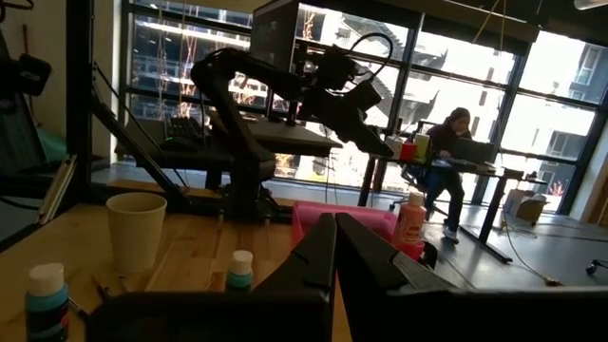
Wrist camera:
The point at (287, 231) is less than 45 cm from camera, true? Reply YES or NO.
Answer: NO
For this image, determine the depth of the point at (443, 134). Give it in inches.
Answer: Roughly 112.2 in.
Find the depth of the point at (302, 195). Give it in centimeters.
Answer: 327.8 cm.
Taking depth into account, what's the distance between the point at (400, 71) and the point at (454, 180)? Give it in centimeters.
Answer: Close to 145.9 cm.
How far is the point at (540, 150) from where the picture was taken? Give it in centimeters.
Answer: About 405.2 cm from the camera.
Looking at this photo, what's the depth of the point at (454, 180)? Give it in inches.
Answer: Estimated at 115.4 in.
